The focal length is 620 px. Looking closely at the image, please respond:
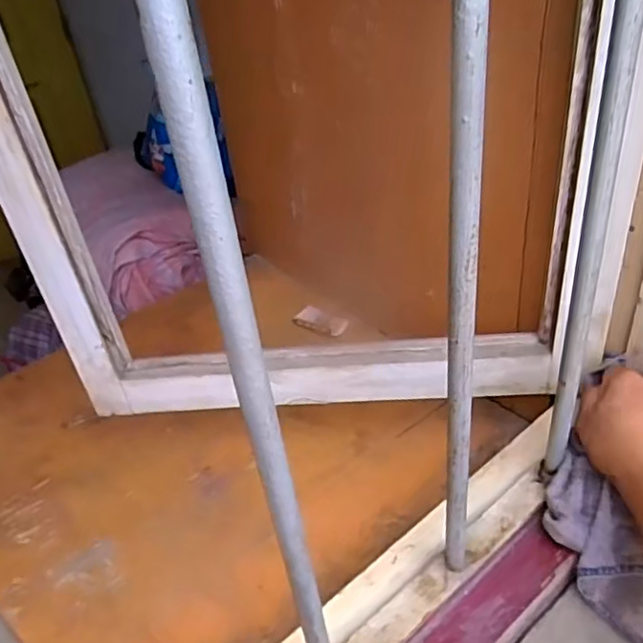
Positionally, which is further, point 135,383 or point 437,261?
point 437,261

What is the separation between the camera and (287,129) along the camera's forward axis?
719 mm

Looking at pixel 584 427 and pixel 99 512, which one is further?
pixel 99 512

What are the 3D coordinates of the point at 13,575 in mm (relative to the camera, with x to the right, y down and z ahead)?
(-271, 224, 546)

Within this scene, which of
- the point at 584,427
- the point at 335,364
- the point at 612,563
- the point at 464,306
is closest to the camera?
the point at 464,306

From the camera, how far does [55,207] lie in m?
0.464

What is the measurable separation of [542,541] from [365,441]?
0.743ft

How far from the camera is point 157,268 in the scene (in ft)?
4.289

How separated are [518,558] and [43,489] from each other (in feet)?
1.502

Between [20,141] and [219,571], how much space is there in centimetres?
36.6

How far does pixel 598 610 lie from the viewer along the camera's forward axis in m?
0.418

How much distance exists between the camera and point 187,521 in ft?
1.857

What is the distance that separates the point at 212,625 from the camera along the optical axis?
19.06 inches

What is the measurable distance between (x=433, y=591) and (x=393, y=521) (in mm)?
151

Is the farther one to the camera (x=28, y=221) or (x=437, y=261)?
(x=437, y=261)

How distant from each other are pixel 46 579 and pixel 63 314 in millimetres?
235

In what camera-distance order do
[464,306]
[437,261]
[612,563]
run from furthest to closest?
[437,261]
[612,563]
[464,306]

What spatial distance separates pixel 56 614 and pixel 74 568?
41 mm

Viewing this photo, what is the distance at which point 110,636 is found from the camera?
491 millimetres

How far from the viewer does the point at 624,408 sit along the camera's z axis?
1.408ft

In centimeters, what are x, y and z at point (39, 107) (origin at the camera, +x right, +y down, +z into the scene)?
(-114.6, -87.0, 252.4)

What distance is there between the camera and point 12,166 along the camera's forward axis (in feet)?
1.442

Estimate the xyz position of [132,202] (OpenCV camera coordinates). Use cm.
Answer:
(-48.2, -30.4, 158.1)
